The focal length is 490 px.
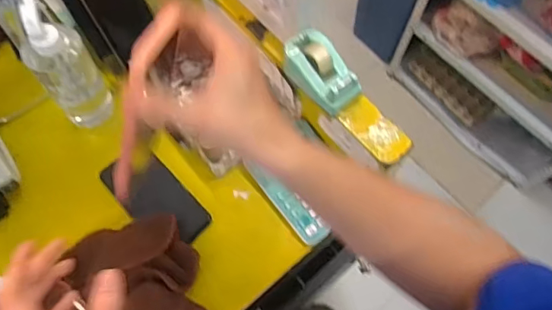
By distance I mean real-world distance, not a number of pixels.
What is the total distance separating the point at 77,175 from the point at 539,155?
4.527 ft

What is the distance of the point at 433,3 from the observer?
1291mm

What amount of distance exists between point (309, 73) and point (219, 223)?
23.3 centimetres

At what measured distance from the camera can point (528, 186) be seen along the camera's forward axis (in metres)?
1.577

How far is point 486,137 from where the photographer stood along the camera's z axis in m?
1.585

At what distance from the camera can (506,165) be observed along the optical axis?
1593mm

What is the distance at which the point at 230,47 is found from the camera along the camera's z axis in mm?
386

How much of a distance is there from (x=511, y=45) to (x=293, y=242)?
0.956 meters

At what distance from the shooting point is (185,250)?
0.616m

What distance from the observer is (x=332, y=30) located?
6.616 feet

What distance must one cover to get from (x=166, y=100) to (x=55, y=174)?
38.8 centimetres

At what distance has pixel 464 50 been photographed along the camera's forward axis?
1365 mm

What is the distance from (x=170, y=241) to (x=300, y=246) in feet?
0.527

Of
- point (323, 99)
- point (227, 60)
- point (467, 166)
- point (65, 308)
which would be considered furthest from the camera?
point (467, 166)

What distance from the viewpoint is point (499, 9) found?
3.771 feet

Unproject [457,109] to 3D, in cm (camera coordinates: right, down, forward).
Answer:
(58.1, -14.9, 154.6)

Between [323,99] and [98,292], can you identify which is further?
[323,99]

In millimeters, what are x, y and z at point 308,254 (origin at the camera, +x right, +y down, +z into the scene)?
(41, 121, 635)

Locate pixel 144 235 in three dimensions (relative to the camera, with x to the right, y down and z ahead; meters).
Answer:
(-0.157, 0.093, 0.608)

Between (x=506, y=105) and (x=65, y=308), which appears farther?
(x=506, y=105)

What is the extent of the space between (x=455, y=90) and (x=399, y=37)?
0.243 meters

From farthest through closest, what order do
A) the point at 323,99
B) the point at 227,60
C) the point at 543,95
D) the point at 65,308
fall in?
the point at 543,95 > the point at 323,99 > the point at 65,308 > the point at 227,60
